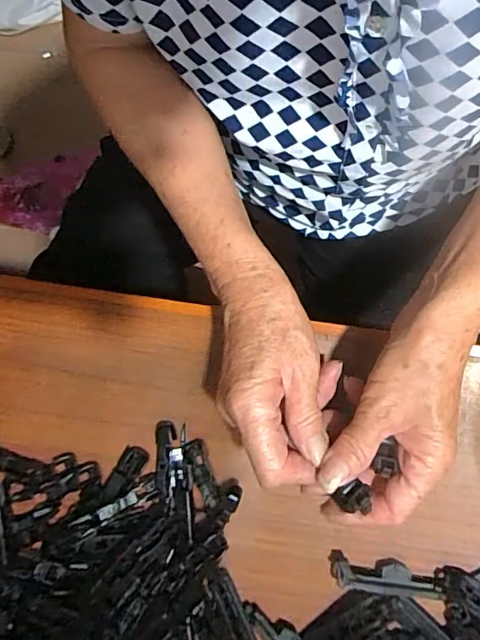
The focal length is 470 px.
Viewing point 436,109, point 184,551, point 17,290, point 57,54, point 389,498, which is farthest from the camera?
point 57,54

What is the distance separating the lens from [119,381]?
0.386m

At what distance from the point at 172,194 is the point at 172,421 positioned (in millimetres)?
166

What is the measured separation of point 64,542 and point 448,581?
0.836ft

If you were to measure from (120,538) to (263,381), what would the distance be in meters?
0.158

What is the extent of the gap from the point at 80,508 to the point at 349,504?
19.5 cm

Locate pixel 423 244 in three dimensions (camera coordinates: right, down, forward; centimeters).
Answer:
(19.2, -8.0, 46.2)

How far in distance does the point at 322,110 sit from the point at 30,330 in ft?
0.892

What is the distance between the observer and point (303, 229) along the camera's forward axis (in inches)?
18.21

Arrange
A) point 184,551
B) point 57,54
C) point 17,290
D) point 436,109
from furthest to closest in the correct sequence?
point 57,54, point 17,290, point 184,551, point 436,109

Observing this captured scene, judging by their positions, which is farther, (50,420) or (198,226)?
(50,420)

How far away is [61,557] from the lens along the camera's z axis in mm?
373

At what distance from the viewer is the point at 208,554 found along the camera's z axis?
1.160ft

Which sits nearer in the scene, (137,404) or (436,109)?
(436,109)

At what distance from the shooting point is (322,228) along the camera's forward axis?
17.51 inches

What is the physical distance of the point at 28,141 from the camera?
1.060 m

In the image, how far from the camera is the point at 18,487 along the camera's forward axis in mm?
393

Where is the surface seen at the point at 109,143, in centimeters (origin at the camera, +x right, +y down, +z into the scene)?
(-14.4, -20.7, 54.2)

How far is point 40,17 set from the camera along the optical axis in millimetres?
1060

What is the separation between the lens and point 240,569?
14.76 inches

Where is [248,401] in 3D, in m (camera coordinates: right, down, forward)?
(0.008, 0.041, 0.284)

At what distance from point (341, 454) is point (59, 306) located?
240mm

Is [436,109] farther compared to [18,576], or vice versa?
[18,576]
